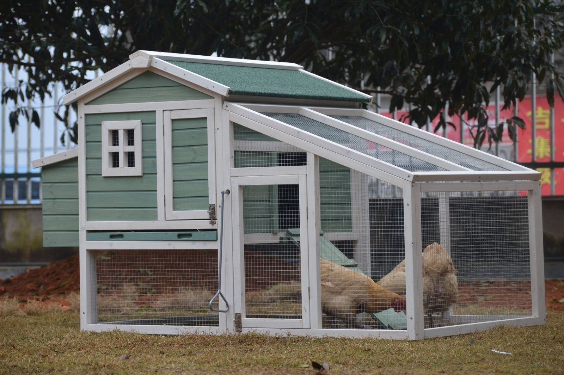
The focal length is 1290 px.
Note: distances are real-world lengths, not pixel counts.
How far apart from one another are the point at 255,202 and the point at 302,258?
2.47 feet

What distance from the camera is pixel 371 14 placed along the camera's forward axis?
14.0 metres

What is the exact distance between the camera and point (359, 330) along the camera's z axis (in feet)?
32.1

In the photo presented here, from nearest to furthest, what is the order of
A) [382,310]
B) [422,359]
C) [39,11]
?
1. [422,359]
2. [382,310]
3. [39,11]

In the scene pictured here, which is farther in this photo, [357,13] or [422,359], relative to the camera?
[357,13]

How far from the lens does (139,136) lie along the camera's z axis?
35.8ft

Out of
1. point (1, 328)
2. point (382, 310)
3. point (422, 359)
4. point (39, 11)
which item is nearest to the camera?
point (422, 359)

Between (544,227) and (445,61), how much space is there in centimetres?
441

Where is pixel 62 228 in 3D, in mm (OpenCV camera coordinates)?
(-1991, 372, 11695)

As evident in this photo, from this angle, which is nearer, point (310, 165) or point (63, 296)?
point (310, 165)

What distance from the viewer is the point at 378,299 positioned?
31.8 feet

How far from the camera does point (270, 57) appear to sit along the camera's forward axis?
19.0 m

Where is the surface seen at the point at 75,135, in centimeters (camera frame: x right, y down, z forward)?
(-273, -69, 1709)

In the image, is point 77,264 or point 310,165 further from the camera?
point 77,264

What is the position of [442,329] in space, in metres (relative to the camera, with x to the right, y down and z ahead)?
(1.20, 1.06, 9.62)

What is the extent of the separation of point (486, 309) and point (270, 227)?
1836 mm

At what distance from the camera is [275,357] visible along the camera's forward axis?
855cm

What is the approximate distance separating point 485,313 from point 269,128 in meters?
2.27

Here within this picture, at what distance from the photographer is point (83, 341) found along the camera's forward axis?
401 inches

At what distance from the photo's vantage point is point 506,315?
34.5 feet

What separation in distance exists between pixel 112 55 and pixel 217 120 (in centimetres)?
589

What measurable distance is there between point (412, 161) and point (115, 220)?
8.95 ft

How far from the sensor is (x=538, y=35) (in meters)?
15.4
